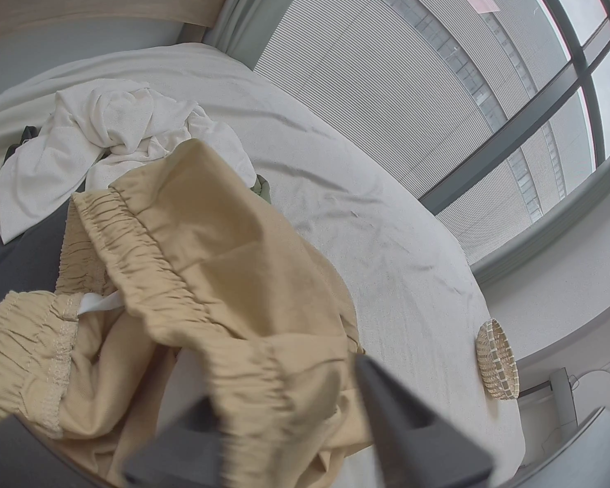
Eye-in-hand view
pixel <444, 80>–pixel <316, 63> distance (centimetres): 69.8
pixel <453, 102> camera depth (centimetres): 92.5
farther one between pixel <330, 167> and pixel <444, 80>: pixel <444, 80>
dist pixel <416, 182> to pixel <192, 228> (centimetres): 149.9
